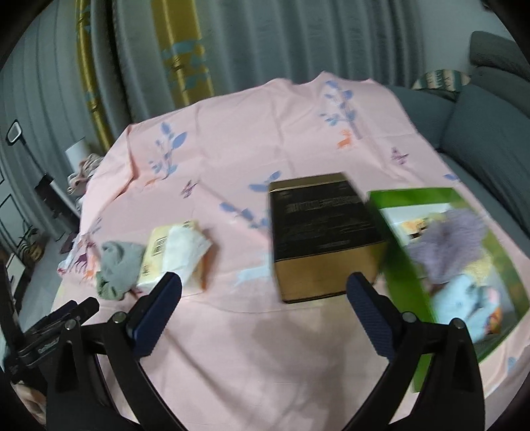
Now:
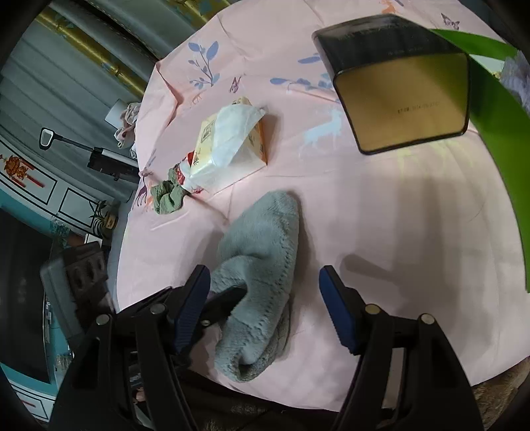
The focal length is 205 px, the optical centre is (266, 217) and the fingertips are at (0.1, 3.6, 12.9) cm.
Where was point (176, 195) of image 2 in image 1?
[119, 287]
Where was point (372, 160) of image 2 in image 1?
[290, 308]
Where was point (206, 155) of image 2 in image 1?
[156, 272]
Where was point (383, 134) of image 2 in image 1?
[302, 289]
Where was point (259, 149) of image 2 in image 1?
[199, 277]
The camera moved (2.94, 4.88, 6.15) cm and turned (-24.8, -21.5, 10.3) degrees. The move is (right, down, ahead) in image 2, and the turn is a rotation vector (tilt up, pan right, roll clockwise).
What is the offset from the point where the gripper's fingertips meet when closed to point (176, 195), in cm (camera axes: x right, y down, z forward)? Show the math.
Same point in image 1: (119, 287)
Lens distortion: too large to triangulate
Estimated depth ≈ 31.1 cm
Right of the camera ≈ -14.7 cm
Down from the camera ≈ -3.6 cm
From the fingertips = (right, down, depth) − fingertips = (-14.7, -3.6, 31.1) − (0.1, 3.6, 12.9) = (-14.8, -7.2, 18.2) cm
Between the fingers? no
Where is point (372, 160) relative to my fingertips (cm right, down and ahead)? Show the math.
Same point in image 1: (290, 308)
Lens distortion: too large to triangulate
Estimated depth ≈ 16.8 cm
Right of the camera ≈ 10.0 cm
Down from the camera ≈ -5.4 cm
From the fingertips = (right, down, depth) − fingertips = (10.0, -5.4, 16.8) − (0.1, 3.6, 12.9) = (9.9, -9.0, 3.9) cm
Between the fingers? no
